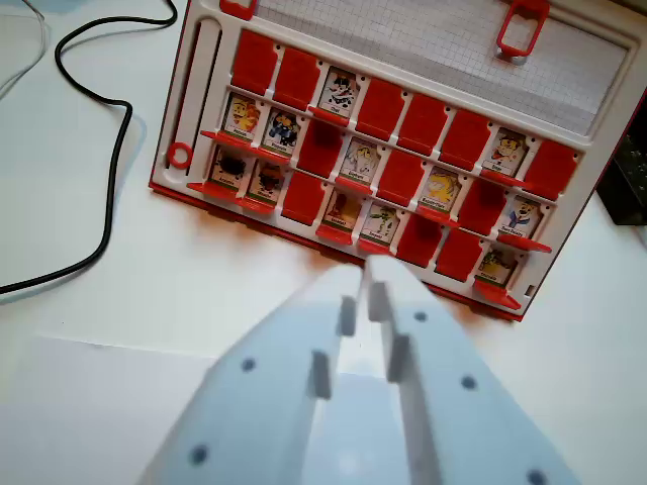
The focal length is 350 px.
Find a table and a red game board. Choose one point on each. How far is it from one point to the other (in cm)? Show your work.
Table: at (122, 303), depth ≈ 23.3 cm
Red game board: at (192, 96), depth ≈ 25.3 cm
Gap across the image ≈ 15.1 cm
Depth gap = 25.3 − 23.3 = 2.0 cm
Total distance = √(gap across the image² + depth gap²) = √(15.1² + 2.0²) = 15.2 cm
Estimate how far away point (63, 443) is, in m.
0.188
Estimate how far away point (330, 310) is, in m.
0.082
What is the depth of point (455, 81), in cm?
23.7
